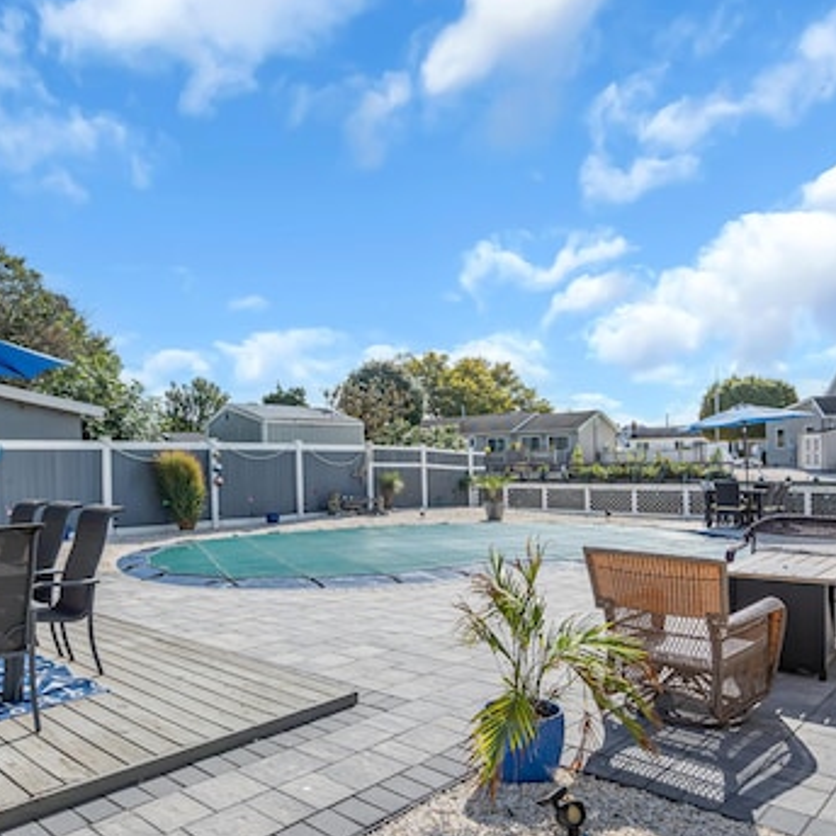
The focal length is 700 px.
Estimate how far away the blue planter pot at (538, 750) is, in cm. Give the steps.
Opposite edges: (552, 703), (521, 784)
Real size ≈ 35.7 cm
Size in the image = √((552 - 521)² + (784 - 703)²) = 87 px
Distance = focal length · real size / size in the image = 700 · 35.7 / 87 = 287.2 cm
